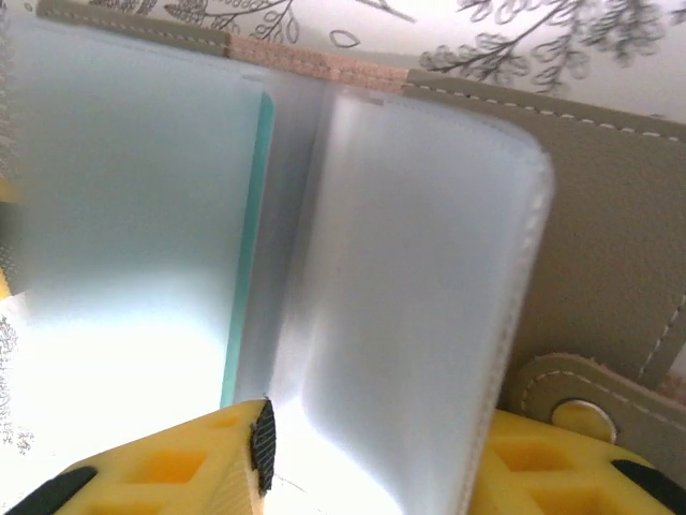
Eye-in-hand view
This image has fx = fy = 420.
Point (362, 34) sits 85 mm from the camera.
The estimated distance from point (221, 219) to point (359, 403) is 56 mm.
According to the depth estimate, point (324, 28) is 88 mm from the camera.
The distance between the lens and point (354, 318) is 95 mm.
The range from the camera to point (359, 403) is 98 mm.
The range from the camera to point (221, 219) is 106 mm.
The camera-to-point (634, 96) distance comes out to 70 mm.
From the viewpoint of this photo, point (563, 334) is 79 mm away.
